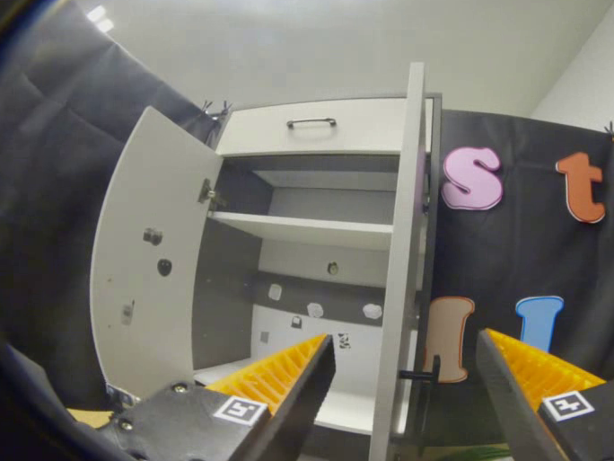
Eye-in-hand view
Looking at the drawer near x=315, y=128 and the point at x=528, y=39, what sits nearer the lens is the drawer near x=315, y=128.
Looking at the point at x=220, y=406 and the point at x=236, y=286, what sits nearer the lens is the point at x=220, y=406.
Looking at the point at x=192, y=128 and the point at x=206, y=268, what sits nearer the lens is the point at x=206, y=268.
The depth of the point at x=243, y=226 is 74.3 cm.
The image puts the point at x=338, y=260 at a depth of 82.2 cm.
